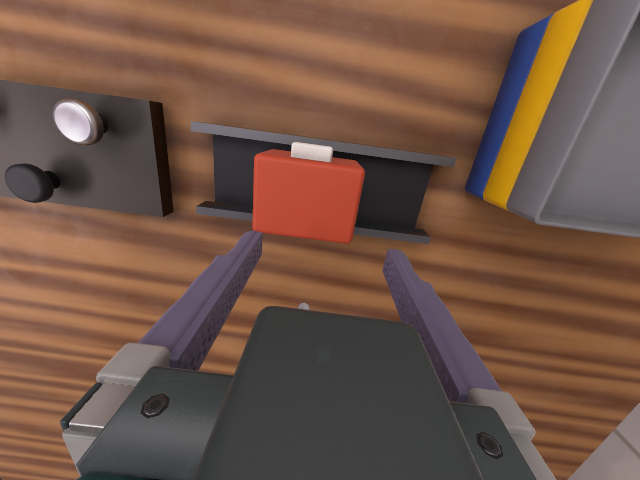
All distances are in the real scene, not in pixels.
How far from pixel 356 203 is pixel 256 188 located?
74 millimetres

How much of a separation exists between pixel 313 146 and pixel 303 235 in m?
0.066

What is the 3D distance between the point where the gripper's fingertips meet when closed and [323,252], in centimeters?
13.5

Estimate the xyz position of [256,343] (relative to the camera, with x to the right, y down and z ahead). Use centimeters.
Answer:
(-1.0, 1.6, 4.0)

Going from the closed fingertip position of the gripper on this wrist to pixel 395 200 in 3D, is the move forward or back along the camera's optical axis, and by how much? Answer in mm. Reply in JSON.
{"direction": "forward", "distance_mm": 102}

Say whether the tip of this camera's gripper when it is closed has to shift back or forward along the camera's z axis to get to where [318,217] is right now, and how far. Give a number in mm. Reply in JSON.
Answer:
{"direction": "forward", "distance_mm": 25}

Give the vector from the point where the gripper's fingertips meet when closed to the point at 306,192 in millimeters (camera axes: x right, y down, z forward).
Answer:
(-12, -42, 18)

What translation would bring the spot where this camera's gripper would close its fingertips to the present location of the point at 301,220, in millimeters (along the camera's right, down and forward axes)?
(-17, -23, 27)

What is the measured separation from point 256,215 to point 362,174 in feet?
0.277

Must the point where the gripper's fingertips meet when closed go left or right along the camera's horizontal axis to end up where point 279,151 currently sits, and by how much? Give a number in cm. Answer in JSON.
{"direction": "left", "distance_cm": 3.6}

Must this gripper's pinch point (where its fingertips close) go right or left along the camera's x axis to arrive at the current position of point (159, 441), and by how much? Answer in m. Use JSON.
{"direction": "left", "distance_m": 0.031}

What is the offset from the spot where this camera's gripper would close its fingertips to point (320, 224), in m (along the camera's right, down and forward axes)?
(-0.002, -0.020, 0.027)

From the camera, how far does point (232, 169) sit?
263 mm

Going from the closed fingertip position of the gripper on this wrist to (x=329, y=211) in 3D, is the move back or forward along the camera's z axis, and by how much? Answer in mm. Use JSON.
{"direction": "forward", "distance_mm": 23}

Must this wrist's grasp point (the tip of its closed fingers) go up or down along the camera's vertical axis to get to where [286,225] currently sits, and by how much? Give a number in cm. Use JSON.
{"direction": "up", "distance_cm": 1.9}

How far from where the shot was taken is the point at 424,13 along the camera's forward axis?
0.213 metres

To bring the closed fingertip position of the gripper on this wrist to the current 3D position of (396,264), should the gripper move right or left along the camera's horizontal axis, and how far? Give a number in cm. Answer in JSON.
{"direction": "right", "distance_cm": 4.1}

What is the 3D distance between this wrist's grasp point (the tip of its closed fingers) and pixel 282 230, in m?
0.046

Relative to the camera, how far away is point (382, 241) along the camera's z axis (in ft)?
0.969

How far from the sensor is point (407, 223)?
280 millimetres
